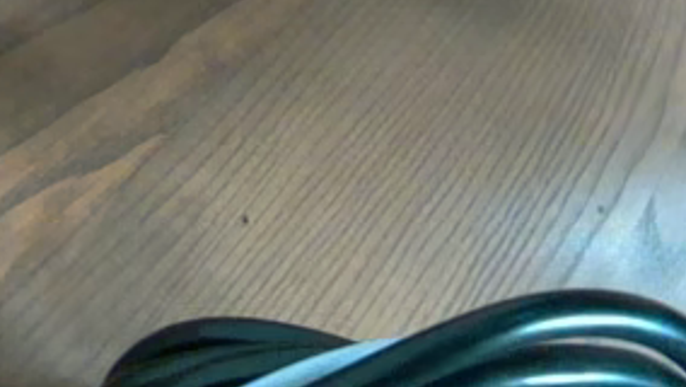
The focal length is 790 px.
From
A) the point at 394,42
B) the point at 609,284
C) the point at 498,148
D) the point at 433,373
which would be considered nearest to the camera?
the point at 433,373

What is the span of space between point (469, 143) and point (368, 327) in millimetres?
98

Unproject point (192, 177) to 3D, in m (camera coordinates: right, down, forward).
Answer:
(-0.049, -0.005, 0.251)

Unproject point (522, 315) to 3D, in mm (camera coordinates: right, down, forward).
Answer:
(19, 13, 91)

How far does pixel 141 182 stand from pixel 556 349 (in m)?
0.170

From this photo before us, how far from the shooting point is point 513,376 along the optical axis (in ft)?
0.301

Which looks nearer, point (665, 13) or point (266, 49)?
point (266, 49)

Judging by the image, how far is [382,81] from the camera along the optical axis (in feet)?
1.035

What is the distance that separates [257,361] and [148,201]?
0.496ft

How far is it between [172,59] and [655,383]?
196mm

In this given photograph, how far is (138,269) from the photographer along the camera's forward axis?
232 mm

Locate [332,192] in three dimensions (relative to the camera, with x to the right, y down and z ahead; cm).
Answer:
(-0.5, 0.0, 28.6)

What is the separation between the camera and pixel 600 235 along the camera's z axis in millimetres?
378

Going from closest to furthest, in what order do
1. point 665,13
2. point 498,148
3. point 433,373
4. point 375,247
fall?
point 433,373, point 375,247, point 498,148, point 665,13

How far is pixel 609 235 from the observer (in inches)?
15.03

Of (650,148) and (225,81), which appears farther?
(650,148)

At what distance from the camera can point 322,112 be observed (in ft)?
0.960

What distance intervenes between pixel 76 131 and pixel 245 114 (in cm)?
6.3

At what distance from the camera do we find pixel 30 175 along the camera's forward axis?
0.217 m

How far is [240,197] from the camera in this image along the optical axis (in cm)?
26.1

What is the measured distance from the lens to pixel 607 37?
0.421 m

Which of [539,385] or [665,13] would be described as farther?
[665,13]

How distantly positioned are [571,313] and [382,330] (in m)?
0.197
